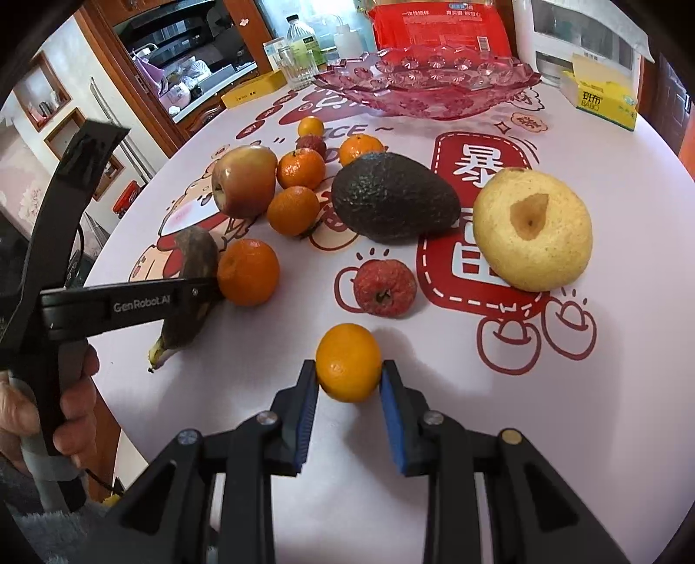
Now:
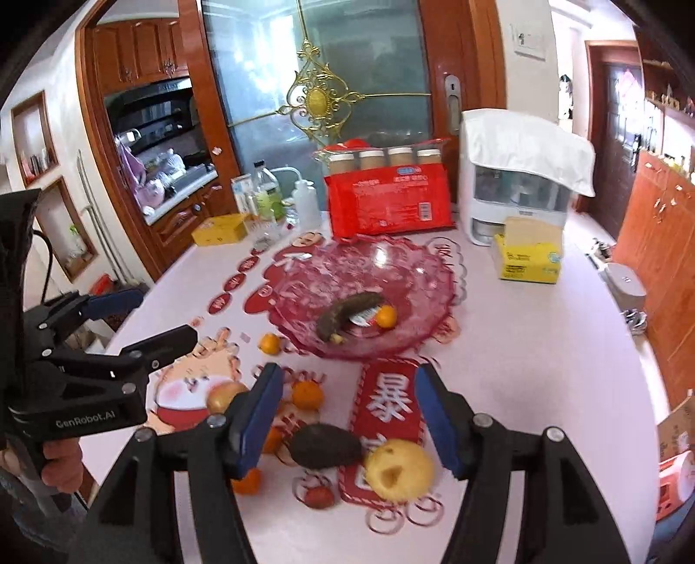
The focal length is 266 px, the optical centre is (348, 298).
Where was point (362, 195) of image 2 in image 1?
[411, 23]
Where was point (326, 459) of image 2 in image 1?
[400, 204]
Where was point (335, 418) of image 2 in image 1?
hidden
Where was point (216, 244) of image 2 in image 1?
[248, 99]
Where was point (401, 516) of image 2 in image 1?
[536, 335]
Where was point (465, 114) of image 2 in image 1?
out of view
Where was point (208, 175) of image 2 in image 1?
[237, 73]
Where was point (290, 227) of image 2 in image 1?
hidden
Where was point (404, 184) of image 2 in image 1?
[457, 17]
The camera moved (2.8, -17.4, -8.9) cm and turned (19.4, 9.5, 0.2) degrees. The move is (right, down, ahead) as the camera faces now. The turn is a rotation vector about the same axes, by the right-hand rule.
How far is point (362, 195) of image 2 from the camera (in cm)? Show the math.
In image 1: (411, 23)
Lens distortion: too large to triangulate
Depth by eye: about 54.1 cm
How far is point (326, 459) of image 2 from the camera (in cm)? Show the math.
In image 1: (400, 204)
Lens distortion: too large to triangulate
Depth by eye: about 24.4 cm
